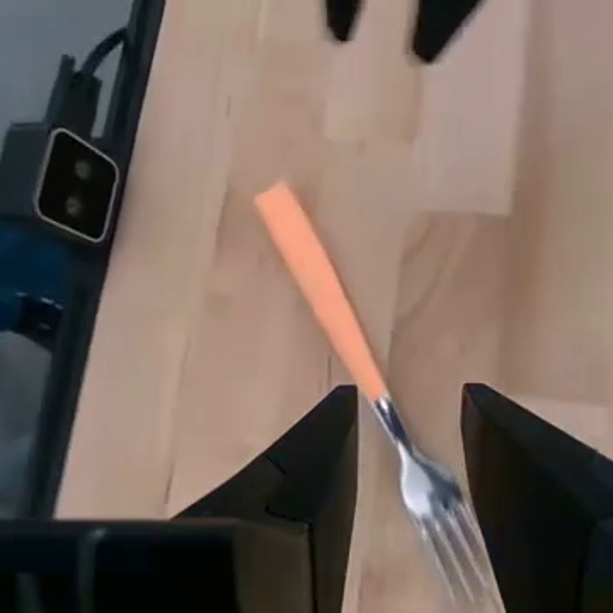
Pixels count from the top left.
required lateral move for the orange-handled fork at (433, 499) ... Right.
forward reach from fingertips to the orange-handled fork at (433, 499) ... 8.7 centimetres.
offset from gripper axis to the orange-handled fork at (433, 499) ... 1.8 centimetres right / 9.5 centimetres down.
